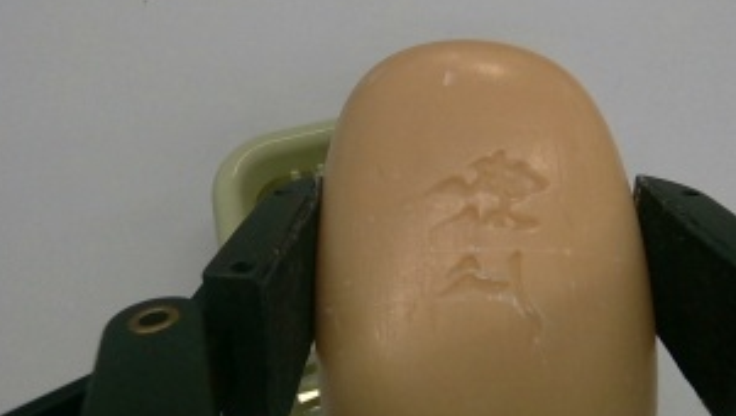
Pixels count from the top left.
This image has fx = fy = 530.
What's the z-distance of the tan soap bar at (485, 267) from the camera, in cm? Return JSON.
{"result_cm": 7.5}
What's the z-distance of the pale green soap dish at (253, 165) from the camera, in cm? Return JSON.
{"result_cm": 16.7}
What's the z-distance of point (323, 47) from the camera, in cm? Return JSON.
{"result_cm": 22.8}
What's the z-distance of point (96, 11) from the camera, in cm? Return JSON.
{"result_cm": 23.9}
